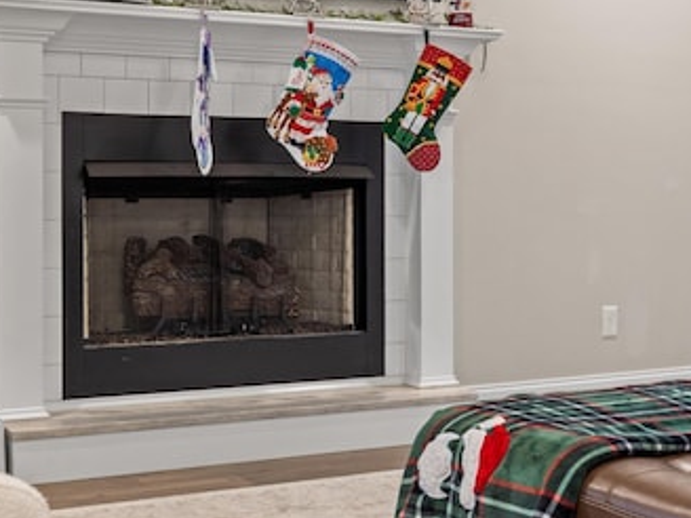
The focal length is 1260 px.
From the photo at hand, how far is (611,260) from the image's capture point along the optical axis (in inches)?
205

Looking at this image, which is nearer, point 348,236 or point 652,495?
point 652,495

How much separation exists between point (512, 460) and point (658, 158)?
3483mm

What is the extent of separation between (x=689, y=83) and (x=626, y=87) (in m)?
0.35

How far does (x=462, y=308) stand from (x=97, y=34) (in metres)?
1.75

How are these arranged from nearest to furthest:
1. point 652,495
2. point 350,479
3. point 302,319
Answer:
1. point 652,495
2. point 350,479
3. point 302,319

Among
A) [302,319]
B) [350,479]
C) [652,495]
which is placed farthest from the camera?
[302,319]

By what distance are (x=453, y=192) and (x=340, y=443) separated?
1064mm

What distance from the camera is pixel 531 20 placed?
4.97 m

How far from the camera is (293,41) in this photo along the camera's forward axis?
4342 millimetres

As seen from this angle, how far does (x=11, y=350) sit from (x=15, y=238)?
35 centimetres

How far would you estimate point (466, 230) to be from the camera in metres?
4.85

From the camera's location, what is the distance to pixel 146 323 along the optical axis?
427cm

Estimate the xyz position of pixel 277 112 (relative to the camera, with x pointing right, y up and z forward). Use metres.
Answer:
(-0.23, 0.50, 4.28)

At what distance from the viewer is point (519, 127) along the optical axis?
496 centimetres

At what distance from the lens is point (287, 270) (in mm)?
4559

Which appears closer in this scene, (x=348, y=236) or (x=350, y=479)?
(x=350, y=479)

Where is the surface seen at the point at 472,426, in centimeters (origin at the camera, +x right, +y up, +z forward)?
(22, -29, 219)

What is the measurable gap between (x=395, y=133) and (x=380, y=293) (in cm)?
58

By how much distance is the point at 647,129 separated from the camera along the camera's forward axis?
527 centimetres

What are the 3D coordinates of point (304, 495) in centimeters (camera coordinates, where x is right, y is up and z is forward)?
(-12, -68, 367)

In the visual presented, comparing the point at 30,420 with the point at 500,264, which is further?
the point at 500,264

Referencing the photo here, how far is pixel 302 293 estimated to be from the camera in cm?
460
